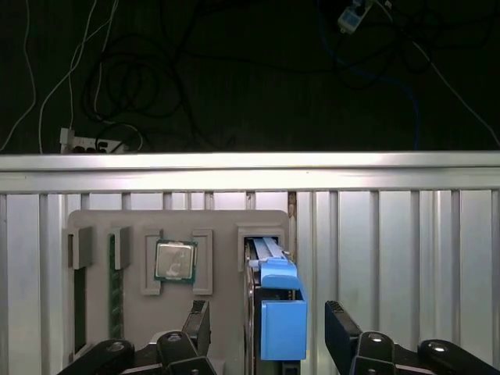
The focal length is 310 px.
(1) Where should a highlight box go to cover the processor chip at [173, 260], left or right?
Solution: left
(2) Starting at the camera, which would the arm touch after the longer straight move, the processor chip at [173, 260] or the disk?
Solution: the processor chip
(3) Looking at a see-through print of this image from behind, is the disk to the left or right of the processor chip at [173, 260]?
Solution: left
